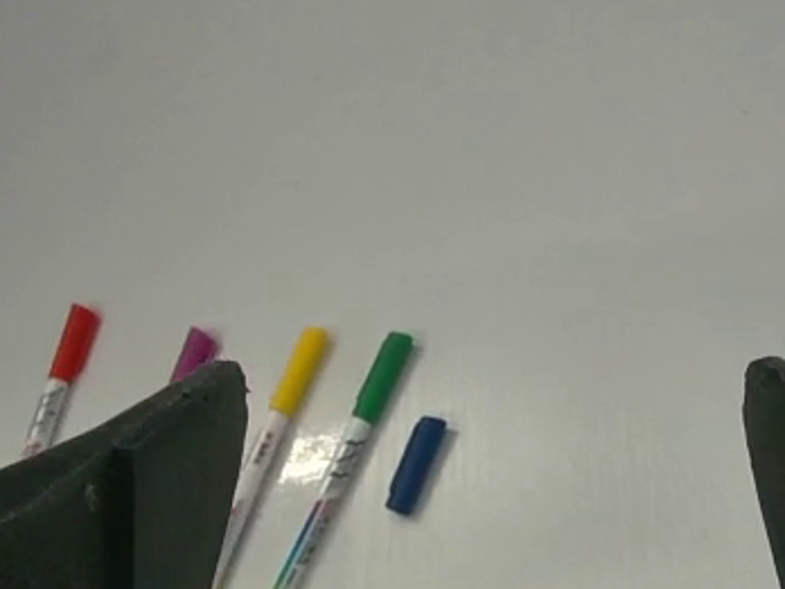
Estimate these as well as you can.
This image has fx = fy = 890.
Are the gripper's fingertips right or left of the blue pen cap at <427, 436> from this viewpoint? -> Right
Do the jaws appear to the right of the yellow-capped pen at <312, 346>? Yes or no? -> Yes
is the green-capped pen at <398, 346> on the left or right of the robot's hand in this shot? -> Left
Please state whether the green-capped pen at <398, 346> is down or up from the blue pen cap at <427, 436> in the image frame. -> Up
